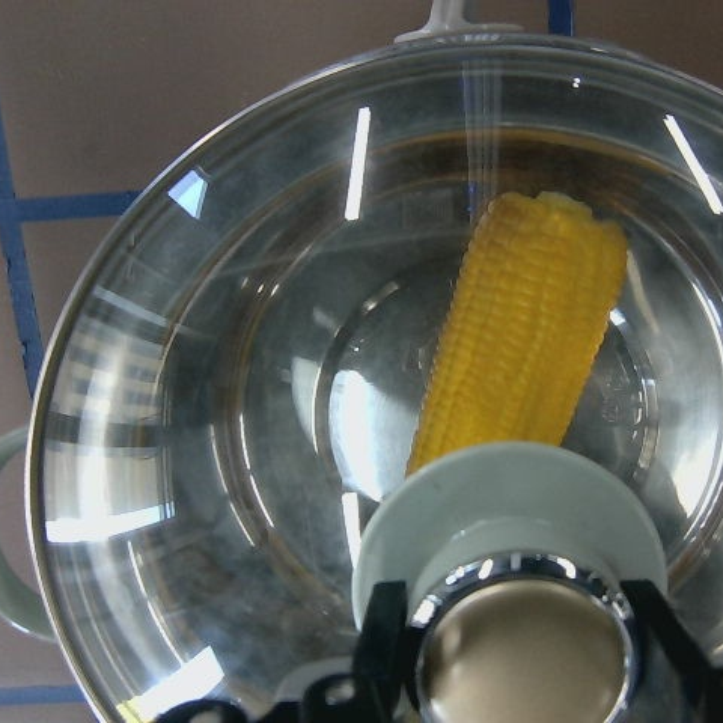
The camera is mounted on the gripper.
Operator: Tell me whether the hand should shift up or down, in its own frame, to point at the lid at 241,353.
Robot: In the gripper's own frame, the vertical direction toward the lid at 241,353 is up.
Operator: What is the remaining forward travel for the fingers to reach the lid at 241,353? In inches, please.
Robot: Counting only the direction the gripper points, the lid at 241,353 is ahead of the jaw tips by 3.2 inches.
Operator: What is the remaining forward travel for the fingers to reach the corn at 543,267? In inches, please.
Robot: Counting only the direction the gripper points, the corn at 543,267 is ahead of the jaw tips by 2.2 inches.
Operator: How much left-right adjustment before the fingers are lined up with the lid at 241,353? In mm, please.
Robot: The left/right displacement of the lid at 241,353 relative to the tool tip is 86 millimeters to the left.
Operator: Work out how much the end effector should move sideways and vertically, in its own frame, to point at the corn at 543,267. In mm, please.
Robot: To line the gripper up with the corn at 543,267 in its own frame, it should move 12 millimeters to the right and 82 millimeters up.
